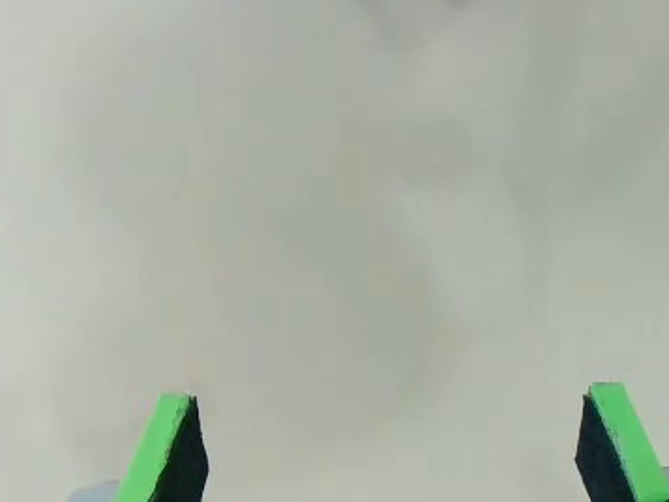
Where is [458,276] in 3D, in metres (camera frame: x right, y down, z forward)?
(0.056, 0.012, 0.305)

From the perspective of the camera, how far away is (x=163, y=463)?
0.116m

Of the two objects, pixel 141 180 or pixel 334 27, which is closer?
pixel 334 27

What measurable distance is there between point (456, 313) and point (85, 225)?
187 millimetres

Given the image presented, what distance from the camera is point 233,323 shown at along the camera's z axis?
32.4 cm

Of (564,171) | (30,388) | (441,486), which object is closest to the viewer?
(564,171)

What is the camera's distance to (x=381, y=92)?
0.299 m

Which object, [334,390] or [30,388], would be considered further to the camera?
[30,388]

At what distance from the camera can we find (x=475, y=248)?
0.302m

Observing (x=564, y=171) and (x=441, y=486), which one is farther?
(x=441, y=486)

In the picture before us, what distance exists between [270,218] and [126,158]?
0.079 metres

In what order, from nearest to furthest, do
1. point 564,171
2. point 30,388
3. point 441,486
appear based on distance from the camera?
point 564,171, point 441,486, point 30,388

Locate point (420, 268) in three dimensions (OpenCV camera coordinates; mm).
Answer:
(39, 8, 307)

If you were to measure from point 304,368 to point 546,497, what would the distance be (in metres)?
0.137

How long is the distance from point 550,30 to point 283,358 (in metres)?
0.197

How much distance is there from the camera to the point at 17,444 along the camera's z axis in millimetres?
353

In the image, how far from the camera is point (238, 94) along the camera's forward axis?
0.309 meters

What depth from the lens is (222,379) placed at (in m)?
0.328

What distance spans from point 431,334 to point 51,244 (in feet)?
0.647

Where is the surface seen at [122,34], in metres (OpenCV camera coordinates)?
(-0.106, -0.105, 0.314)

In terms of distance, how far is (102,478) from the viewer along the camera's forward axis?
347mm

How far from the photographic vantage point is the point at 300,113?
12.04 inches
